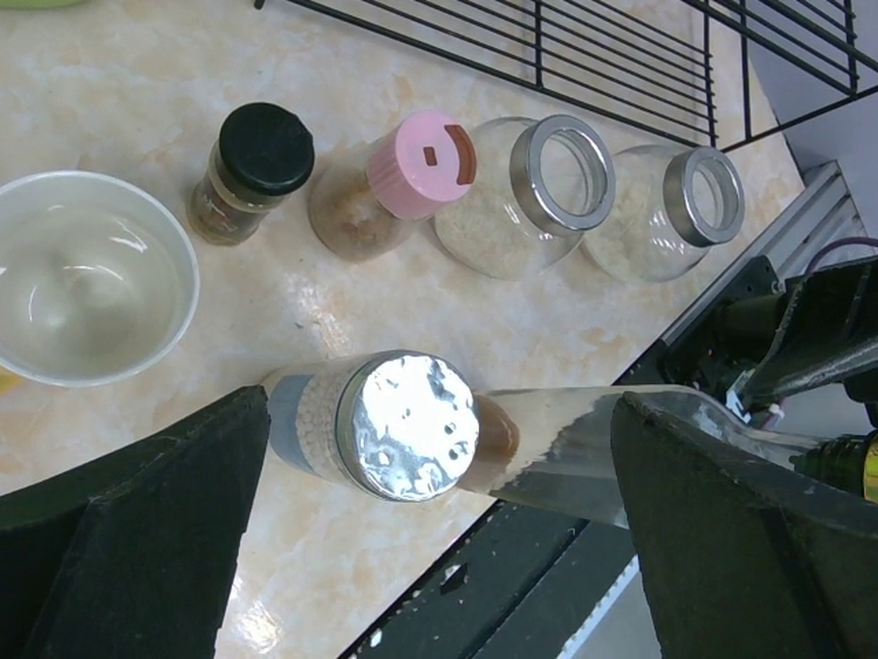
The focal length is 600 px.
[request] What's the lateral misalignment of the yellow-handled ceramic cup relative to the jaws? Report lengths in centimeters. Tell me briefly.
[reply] Looks like 18.4 centimetres left.
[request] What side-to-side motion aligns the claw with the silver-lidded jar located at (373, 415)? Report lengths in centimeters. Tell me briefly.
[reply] Should be 2.2 centimetres left.
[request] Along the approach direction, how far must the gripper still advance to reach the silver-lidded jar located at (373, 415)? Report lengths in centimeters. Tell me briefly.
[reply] The silver-lidded jar located at (373, 415) is 3.4 centimetres ahead.
